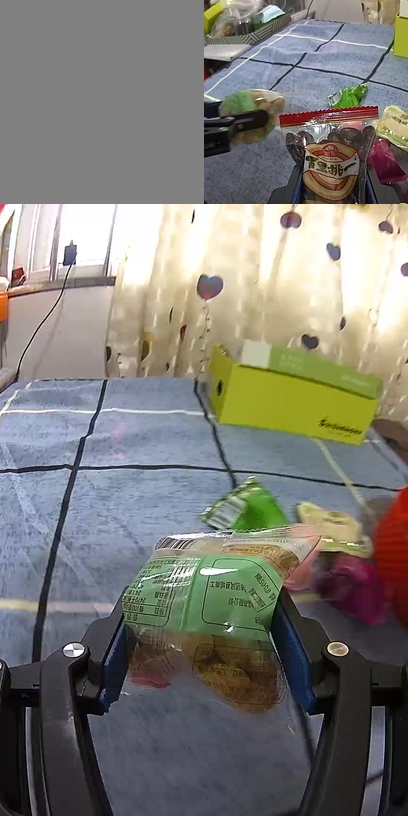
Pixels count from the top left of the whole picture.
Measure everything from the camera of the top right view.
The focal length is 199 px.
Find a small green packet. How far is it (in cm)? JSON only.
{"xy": [347, 96], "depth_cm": 27.6}
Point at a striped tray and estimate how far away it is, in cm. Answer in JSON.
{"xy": [245, 28], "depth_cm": 61.3}
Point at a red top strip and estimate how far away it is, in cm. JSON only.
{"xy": [329, 116], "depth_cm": 13.1}
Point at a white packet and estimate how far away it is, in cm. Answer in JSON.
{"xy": [401, 130], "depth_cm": 24.5}
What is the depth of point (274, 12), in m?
0.642
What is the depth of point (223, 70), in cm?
46.6
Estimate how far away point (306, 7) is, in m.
0.853
